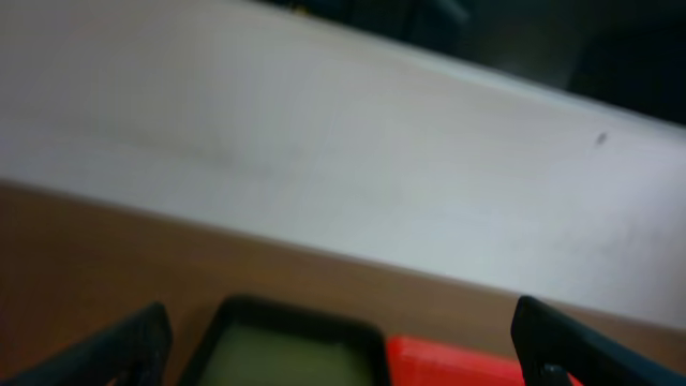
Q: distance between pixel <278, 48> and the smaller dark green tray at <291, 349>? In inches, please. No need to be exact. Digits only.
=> 17
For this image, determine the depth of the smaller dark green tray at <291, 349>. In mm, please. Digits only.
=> 391
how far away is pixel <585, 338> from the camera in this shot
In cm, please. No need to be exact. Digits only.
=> 7
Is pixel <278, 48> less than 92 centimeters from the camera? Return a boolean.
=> true
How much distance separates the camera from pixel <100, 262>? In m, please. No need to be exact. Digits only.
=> 0.45
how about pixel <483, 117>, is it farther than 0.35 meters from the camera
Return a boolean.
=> true
